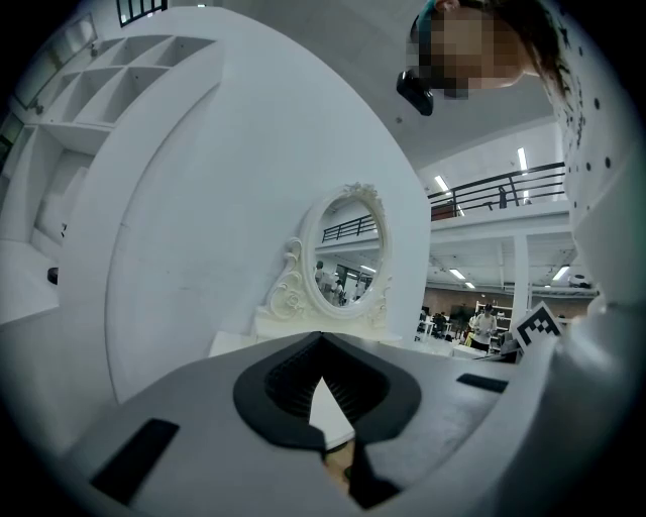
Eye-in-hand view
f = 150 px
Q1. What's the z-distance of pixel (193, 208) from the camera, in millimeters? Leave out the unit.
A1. 450

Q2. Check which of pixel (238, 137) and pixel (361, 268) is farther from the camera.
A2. pixel (361, 268)

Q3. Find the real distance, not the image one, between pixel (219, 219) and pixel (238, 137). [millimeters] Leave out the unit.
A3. 384

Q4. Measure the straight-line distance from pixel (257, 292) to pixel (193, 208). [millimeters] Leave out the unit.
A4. 404

